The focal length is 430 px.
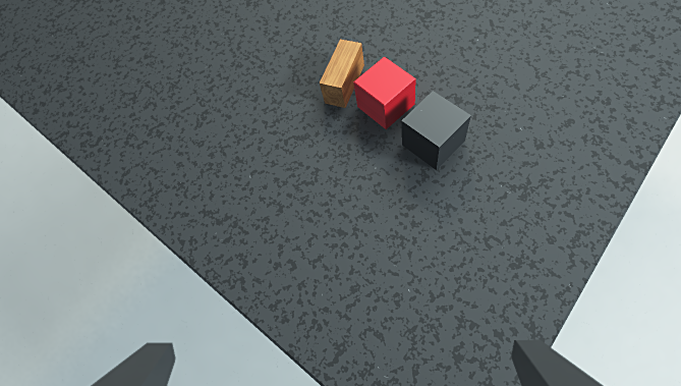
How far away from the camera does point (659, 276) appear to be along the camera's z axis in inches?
43.53

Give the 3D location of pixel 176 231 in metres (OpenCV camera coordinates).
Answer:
(-0.142, 0.033, 0.369)

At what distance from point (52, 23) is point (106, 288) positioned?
3.259ft

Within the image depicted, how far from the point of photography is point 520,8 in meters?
0.421

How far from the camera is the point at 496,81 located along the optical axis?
38.9 cm

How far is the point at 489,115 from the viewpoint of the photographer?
37.5 cm

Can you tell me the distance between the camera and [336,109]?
0.400 metres

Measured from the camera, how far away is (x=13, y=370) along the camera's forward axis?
1229mm

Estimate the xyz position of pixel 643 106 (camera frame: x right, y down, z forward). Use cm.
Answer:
(25.2, -7.2, 35.9)

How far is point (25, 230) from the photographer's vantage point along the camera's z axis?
142.1cm

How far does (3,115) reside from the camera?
1661 millimetres

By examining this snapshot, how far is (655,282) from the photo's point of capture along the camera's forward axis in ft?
3.614

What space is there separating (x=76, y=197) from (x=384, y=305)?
57.90 inches

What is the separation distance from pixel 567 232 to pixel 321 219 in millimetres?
189

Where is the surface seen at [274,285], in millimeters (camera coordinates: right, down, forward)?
(-52, 72, 338)
